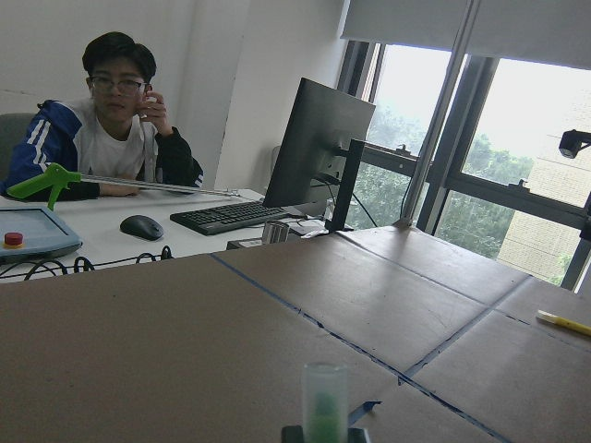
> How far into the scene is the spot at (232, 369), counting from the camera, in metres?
The camera is 0.48m from the spot at (232, 369).
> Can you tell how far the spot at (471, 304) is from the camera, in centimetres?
It's 85cm away.
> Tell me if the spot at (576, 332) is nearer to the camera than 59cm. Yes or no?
No
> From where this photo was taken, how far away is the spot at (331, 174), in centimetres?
That's 128cm.
